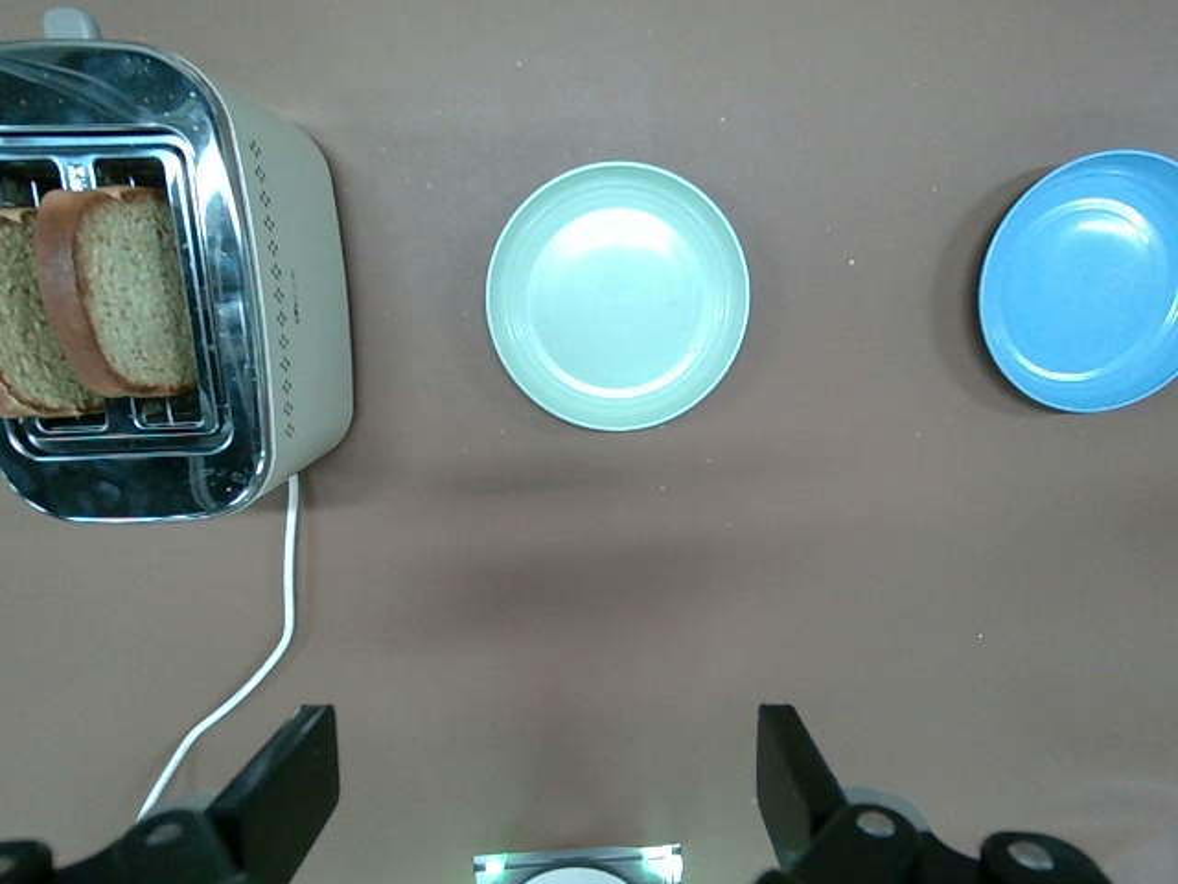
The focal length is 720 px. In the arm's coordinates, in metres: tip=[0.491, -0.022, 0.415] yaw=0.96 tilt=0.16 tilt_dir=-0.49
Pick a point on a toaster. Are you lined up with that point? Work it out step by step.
Toaster: pixel (96, 111)
Where the gripper would land: (570, 403)
Gap right in the image ≈ -0.229 m
Gap up in the image ≈ 0.183 m
Image right, in the arm's axes = (cos(yaw), sin(yaw)) = (cos(0.96), sin(0.96)) = (0.574, 0.819)
Image up, in the arm's axes = (-sin(yaw), cos(yaw)) = (-0.819, 0.574)
Move = gap right * image right + gap up * image up = -0.229 * (0.574, 0.819) + 0.183 * (-0.819, 0.574) = (-0.281, -0.083) m
Goal = tip + move = (0.491, -0.022) + (-0.281, -0.083) = (0.210, -0.105) m
Length of the move = sqrt((-0.281)^2 + (-0.083)^2) = 0.293 m
Lined up (within 0.02 m)? 0.293 >= 0.02, so no
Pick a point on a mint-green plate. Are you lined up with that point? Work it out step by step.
Mint-green plate: pixel (619, 275)
Where the gripper would land: (570, 403)
Gap right in the image ≈ 0.039 m
Gap up in the image ≈ 0.097 m
Image right, in the arm's axes = (cos(yaw), sin(yaw)) = (cos(0.96), sin(0.96)) = (0.574, 0.819)
Image up, in the arm's axes = (-sin(yaw), cos(yaw)) = (-0.819, 0.574)
Move = gap right * image right + gap up * image up = 0.039 * (0.574, 0.819) + 0.097 * (-0.819, 0.574) = (-0.057, 0.088) m
Goal = tip + move = (0.491, -0.022) + (-0.057, 0.088) = (0.434, 0.066) m
Length of the move = sqrt((-0.057)^2 + 0.088^2) = 0.105 m
Lined up (within 0.02 m)? 0.105 >= 0.02, so no
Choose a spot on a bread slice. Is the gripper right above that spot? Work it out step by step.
Bread slice: pixel (107, 253)
Where the gripper would land: (570, 403)
Gap right in the image ≈ -0.222 m
Gap up in the image ≈ 0.115 m
Image right, in the arm's axes = (cos(yaw), sin(yaw)) = (cos(0.96), sin(0.96)) = (0.574, 0.819)
Image up, in the arm's axes = (-sin(yaw), cos(yaw)) = (-0.819, 0.574)
Move = gap right * image right + gap up * image up = -0.222 * (0.574, 0.819) + 0.115 * (-0.819, 0.574) = (-0.222, -0.116) m
Goal = tip + move = (0.491, -0.022) + (-0.222, -0.116) = (0.269, -0.138) m
Length of the move = sqrt((-0.222)^2 + (-0.116)^2) = 0.250 m
Lined up (within 0.02 m)? 0.250 >= 0.02, so no
